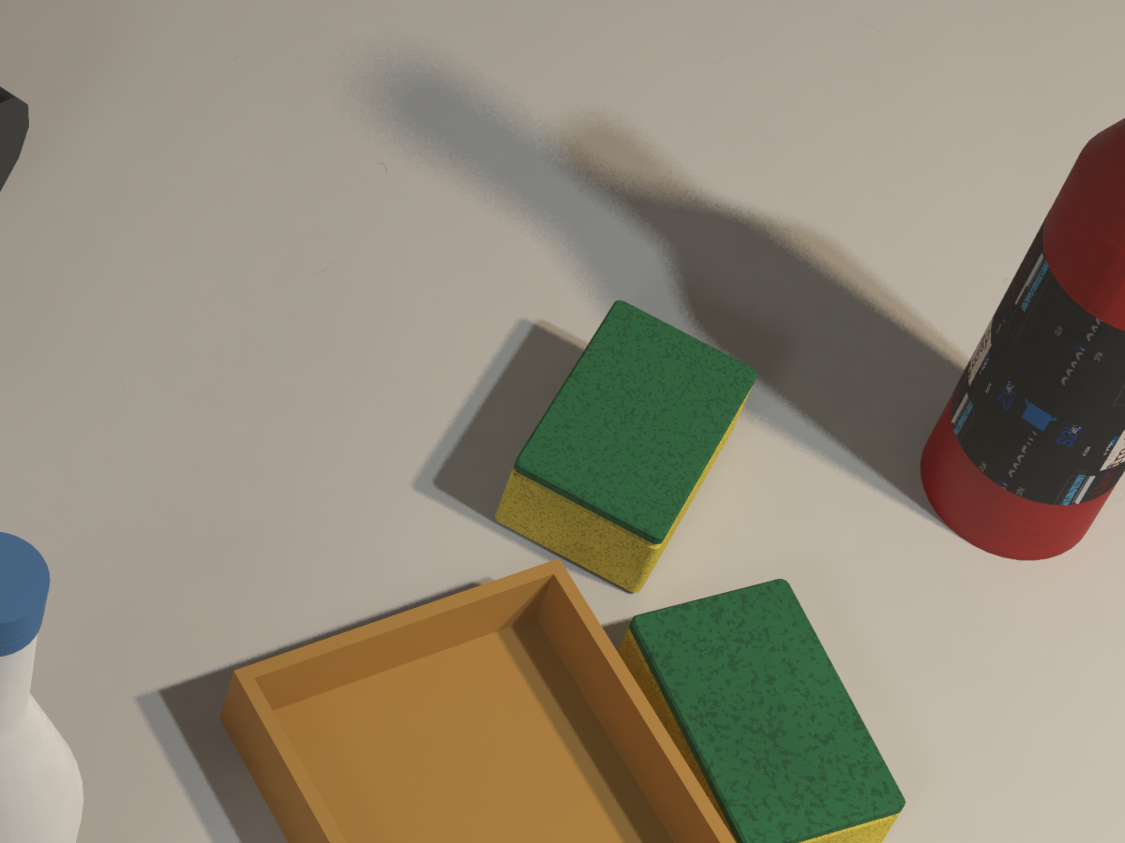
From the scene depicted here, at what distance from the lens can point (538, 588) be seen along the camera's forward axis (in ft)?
4.30

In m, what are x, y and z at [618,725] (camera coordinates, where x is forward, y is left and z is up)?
(1.296, -0.021, -0.115)

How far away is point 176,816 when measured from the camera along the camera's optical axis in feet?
4.09

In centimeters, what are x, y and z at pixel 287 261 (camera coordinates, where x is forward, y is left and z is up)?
(141.2, 11.3, 6.6)

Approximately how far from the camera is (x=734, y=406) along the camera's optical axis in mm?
1367

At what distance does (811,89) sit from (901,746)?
343mm

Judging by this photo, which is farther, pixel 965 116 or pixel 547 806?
pixel 965 116

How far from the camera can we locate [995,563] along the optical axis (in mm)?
1403

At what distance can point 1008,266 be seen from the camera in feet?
4.94

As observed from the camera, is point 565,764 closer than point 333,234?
Yes

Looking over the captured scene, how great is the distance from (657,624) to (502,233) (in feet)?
0.72

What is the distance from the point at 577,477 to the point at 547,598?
49 millimetres

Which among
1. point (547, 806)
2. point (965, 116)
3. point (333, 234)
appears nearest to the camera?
point (547, 806)

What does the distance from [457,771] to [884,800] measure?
0.16 metres

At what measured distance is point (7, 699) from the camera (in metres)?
0.95

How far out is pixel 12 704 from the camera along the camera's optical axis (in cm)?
96.0

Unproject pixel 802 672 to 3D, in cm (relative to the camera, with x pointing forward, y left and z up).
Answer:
(131.1, -9.1, -9.5)

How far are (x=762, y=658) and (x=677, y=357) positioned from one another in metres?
0.14

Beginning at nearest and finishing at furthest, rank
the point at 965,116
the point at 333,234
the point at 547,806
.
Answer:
the point at 547,806, the point at 333,234, the point at 965,116

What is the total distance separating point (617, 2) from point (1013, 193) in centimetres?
19.7

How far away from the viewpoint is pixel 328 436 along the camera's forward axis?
1.36 m

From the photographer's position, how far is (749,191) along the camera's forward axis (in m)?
1.50
